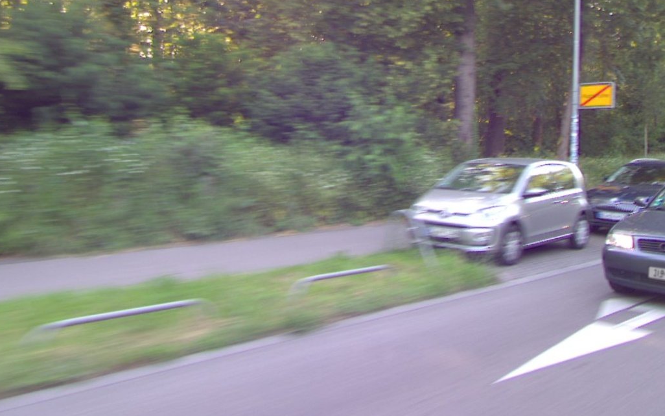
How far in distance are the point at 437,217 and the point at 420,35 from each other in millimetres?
11272

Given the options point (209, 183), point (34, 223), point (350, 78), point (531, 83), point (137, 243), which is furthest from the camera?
point (531, 83)

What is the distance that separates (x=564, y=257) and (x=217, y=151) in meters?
6.44

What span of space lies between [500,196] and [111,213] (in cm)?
549

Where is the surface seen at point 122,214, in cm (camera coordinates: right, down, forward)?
(-317, 9, 957)

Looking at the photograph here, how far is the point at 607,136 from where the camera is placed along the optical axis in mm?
31991

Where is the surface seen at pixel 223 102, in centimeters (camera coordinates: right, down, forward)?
(-258, -239, 1492)

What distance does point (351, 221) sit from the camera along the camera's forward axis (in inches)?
499

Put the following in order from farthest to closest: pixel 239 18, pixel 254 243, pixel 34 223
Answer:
pixel 239 18 > pixel 254 243 > pixel 34 223

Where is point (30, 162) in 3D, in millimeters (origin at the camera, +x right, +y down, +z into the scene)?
(-4304, -613, 8923)

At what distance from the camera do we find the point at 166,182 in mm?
10260

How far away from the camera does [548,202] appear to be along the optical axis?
32.6 ft

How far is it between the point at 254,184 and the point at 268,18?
9829 mm

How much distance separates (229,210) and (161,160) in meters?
1.40

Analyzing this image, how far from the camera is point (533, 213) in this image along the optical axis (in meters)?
9.69

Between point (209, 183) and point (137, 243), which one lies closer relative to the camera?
point (137, 243)

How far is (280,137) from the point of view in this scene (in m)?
14.9

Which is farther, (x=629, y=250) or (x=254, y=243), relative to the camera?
(x=254, y=243)

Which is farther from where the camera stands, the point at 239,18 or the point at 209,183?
the point at 239,18

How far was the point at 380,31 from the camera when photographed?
1809cm

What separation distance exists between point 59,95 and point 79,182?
86.1 inches

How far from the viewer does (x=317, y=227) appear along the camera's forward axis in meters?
11.8

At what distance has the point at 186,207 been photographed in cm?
1082
